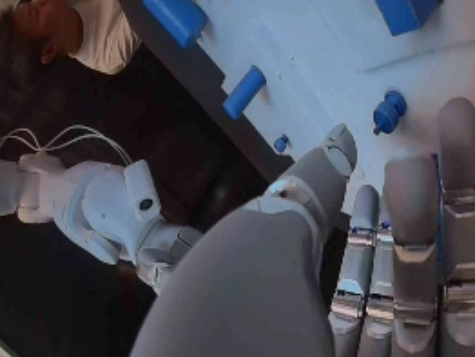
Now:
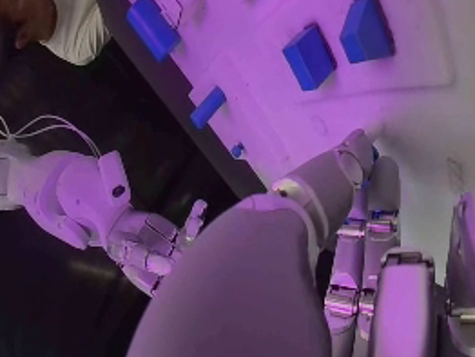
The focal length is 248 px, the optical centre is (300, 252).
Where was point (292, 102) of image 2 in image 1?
[357, 69]
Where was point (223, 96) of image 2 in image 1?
[262, 77]
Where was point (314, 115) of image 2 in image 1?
[390, 86]
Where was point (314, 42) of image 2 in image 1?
out of view
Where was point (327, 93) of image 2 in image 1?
[420, 44]
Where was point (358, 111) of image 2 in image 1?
[464, 74]
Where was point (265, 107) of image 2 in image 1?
[317, 85]
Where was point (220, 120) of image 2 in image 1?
[258, 108]
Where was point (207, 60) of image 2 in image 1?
[240, 37]
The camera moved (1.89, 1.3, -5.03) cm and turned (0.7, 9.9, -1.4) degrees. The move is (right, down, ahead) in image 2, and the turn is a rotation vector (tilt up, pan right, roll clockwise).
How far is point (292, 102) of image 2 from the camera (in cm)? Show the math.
Match in image 1: (357, 69)
Lens distortion: too large to triangulate
Depth ≈ 17.6 cm
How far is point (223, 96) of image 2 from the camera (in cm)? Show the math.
Match in image 1: (262, 77)
Lens distortion: too large to triangulate
Depth ≈ 22.5 cm
